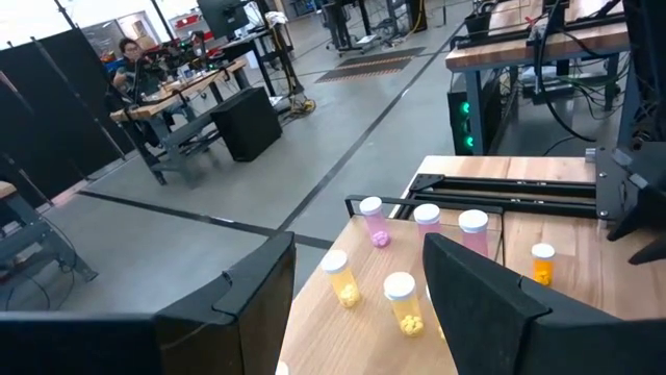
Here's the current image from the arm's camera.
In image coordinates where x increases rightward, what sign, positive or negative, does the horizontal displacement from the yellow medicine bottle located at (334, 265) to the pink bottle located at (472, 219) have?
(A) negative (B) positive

B

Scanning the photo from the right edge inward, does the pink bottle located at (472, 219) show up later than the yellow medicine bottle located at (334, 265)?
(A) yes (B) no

B

